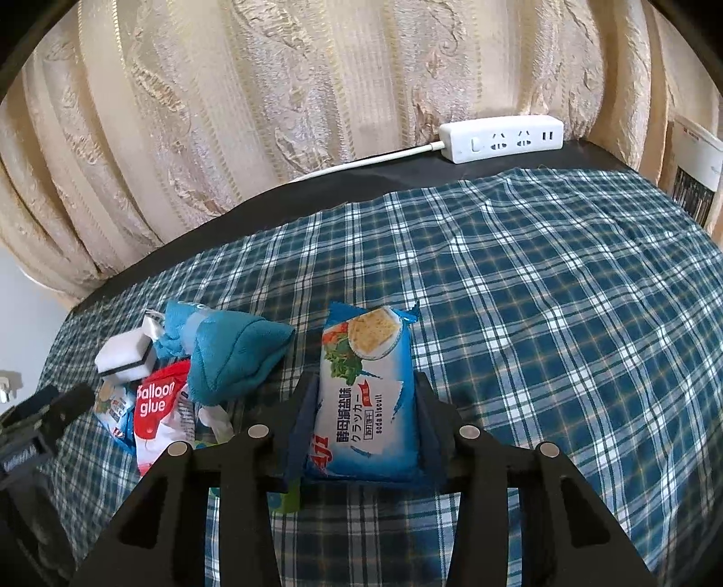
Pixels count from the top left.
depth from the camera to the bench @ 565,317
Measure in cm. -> 12.6 cm.
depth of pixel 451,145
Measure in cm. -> 26.1 cm.
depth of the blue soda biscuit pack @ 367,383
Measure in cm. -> 10.8 cm.
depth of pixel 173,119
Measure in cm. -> 21.7 cm.
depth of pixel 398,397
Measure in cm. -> 10.3 cm.
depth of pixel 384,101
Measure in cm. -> 25.5 cm.
